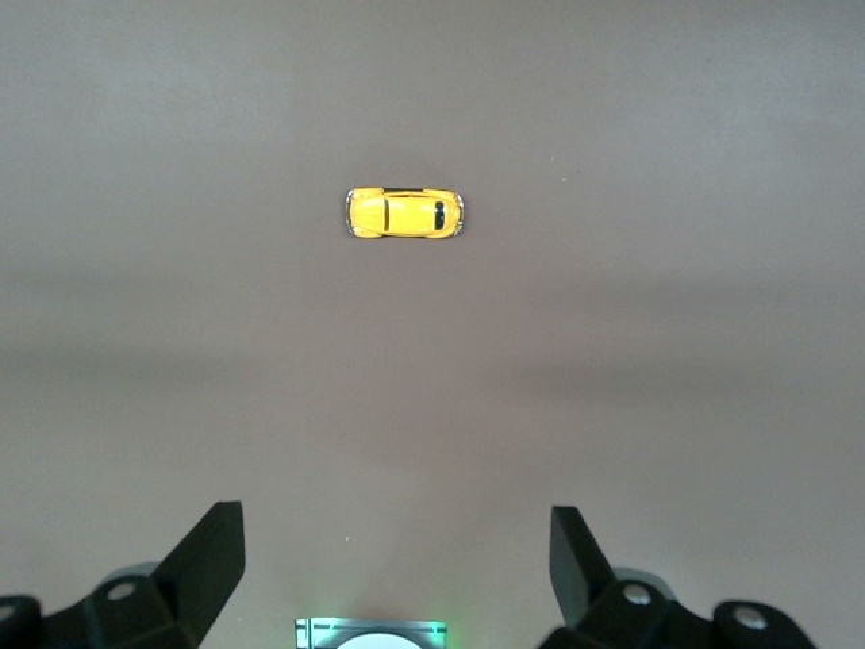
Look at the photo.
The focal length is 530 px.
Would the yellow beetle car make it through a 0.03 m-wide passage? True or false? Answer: False
